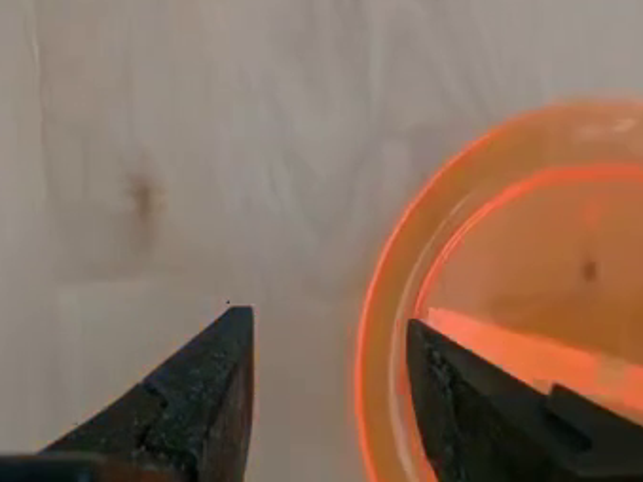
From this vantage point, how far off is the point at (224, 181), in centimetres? 17.4 cm.
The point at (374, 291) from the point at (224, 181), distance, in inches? 2.1 in.
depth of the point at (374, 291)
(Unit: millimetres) 177 mm.
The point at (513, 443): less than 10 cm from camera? Yes.
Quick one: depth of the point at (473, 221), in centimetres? 18.3 cm.
